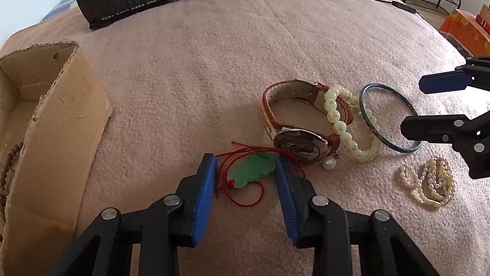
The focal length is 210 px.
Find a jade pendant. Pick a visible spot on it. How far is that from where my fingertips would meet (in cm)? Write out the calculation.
Where the fingertips would meet: at (243, 162), depth ≈ 13.1 cm
Jade pendant: at (252, 174), depth ≈ 11.6 cm
Forward = object depth − fingertip depth = 11.6 − 13.1 = -1.5 cm
Right of the fingertips ≈ 0.5 cm
Down from the fingertips ≈ 0.3 cm
Total distance = √(forward² + right² + down²) = √((-1.5)² + 0.5² + 0.3²) = 1.6 cm
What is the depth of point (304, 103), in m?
0.15
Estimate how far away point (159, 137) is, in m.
0.13
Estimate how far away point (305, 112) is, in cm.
14.8
